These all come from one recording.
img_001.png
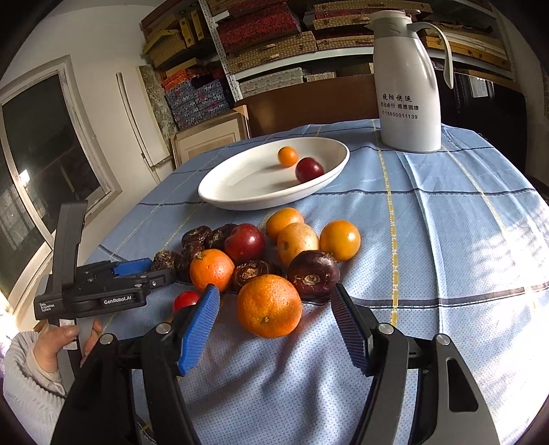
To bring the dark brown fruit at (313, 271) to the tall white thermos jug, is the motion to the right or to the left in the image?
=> Right.
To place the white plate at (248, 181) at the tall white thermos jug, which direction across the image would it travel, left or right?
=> Right.
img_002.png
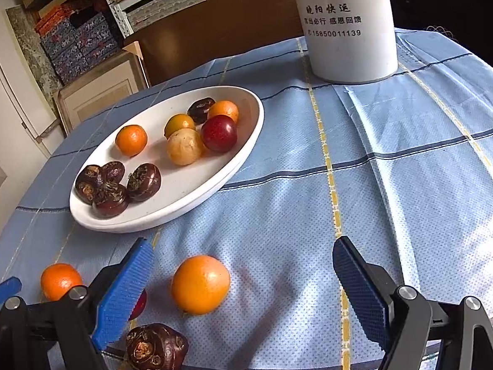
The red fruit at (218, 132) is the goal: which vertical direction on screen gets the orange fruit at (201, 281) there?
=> Up.
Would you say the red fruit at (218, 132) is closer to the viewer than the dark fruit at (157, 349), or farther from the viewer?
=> Farther.
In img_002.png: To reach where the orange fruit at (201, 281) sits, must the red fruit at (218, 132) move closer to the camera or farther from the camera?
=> Closer.
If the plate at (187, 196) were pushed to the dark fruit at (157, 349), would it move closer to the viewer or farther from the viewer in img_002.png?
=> Closer.
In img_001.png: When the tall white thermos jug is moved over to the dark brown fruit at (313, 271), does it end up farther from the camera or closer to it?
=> Closer.
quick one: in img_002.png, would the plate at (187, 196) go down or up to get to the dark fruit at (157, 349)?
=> Down.
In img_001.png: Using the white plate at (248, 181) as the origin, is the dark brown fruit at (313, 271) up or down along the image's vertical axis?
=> Down.
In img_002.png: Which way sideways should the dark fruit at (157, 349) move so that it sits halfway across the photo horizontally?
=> Right.
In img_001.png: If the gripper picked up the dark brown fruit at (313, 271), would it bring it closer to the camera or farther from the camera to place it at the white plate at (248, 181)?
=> Farther.
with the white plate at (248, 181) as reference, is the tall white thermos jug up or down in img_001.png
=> Up.
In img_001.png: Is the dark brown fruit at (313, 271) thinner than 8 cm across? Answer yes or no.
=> Yes.
